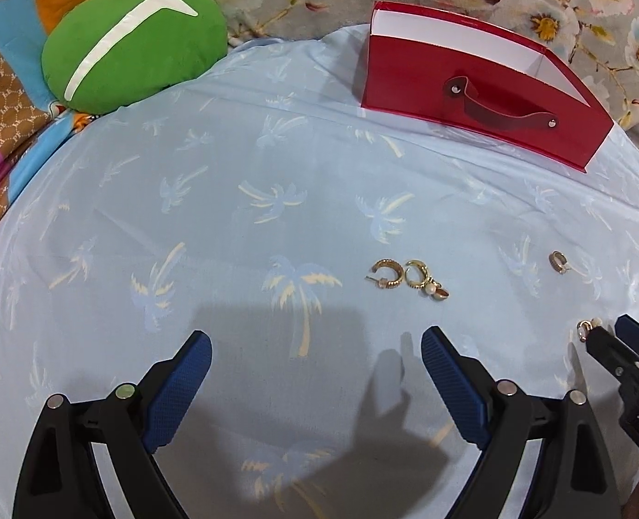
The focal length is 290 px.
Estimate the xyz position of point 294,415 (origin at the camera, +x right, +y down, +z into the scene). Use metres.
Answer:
(-0.011, 0.070, 0.113)

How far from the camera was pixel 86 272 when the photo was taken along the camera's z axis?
0.501ft

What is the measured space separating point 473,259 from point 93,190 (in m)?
0.328

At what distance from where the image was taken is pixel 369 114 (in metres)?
0.270

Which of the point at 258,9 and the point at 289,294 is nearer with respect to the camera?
the point at 289,294

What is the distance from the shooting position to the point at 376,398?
0.385ft

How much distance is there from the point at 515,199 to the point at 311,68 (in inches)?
11.99

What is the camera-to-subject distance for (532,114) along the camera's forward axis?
206 millimetres

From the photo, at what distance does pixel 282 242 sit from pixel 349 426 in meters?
0.109

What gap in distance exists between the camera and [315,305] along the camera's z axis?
14.5cm

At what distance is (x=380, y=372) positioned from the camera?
0.124 metres

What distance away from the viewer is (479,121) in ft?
0.755

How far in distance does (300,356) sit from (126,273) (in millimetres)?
124

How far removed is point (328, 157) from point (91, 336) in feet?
0.704

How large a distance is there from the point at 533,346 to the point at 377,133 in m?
0.202

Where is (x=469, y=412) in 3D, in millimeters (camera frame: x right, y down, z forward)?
(45, 46, 68)

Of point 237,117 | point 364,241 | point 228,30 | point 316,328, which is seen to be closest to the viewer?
point 316,328

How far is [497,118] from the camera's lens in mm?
215

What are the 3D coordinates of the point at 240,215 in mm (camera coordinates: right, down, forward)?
(-52, -29, 182)

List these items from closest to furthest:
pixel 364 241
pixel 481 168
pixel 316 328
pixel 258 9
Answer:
1. pixel 316 328
2. pixel 364 241
3. pixel 481 168
4. pixel 258 9

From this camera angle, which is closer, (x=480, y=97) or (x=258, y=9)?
(x=480, y=97)

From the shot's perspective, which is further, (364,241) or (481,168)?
(481,168)

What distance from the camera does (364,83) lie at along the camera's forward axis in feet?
1.023
